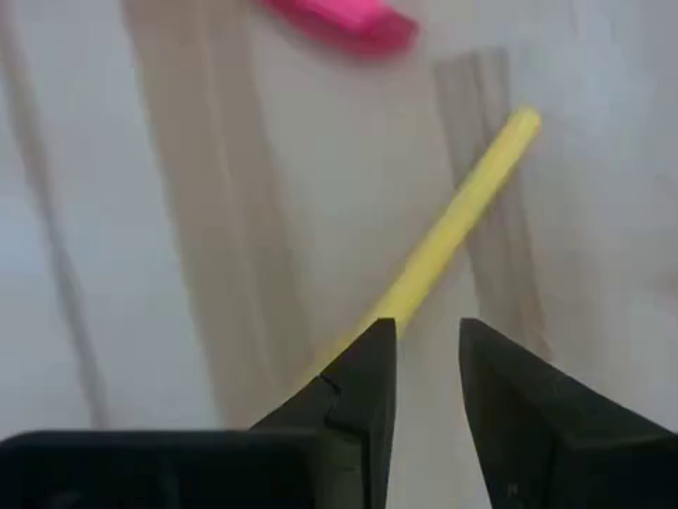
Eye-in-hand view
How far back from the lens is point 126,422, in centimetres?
16.0 centimetres.

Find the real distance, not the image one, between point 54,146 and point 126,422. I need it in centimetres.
It comes to 9.3 centimetres.

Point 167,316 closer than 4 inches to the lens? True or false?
False.

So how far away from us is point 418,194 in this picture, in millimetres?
Somewhere near 139 millimetres.

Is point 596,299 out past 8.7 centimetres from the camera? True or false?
True.

